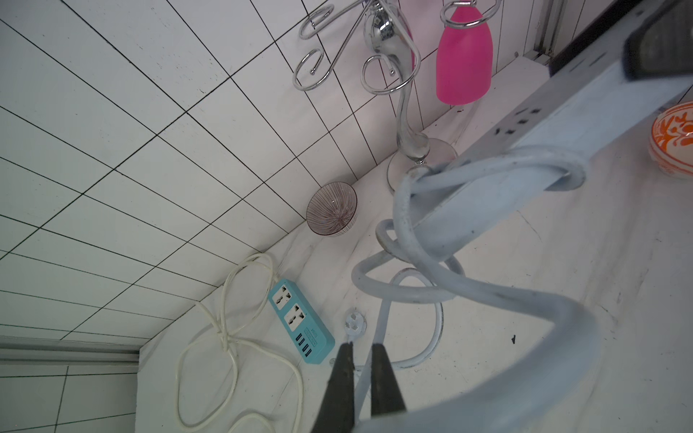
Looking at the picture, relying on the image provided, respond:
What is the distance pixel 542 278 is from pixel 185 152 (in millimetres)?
556

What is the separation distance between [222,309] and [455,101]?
0.573 meters

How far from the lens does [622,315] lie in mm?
303

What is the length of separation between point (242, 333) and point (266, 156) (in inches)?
12.92

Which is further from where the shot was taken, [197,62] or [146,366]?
[146,366]

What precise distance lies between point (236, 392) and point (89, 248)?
335 millimetres

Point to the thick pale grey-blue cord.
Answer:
(487, 296)

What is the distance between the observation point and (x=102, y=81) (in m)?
0.283

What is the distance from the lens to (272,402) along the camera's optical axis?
1.330ft

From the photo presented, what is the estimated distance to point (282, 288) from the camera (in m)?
0.459

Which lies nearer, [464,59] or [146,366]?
[464,59]

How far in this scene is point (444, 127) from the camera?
1.712ft

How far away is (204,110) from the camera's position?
34.7cm

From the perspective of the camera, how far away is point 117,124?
12.34 inches

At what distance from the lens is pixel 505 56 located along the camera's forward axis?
53.5 centimetres

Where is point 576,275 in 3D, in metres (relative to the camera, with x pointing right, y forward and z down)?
(0.301, 0.336, 0.074)

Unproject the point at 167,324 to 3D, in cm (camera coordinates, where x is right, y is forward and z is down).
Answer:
(-46.8, 59.3, 24.5)

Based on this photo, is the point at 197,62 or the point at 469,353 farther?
the point at 469,353

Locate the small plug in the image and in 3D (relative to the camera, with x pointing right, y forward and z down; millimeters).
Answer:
(354,322), at (-6, 412, 167)
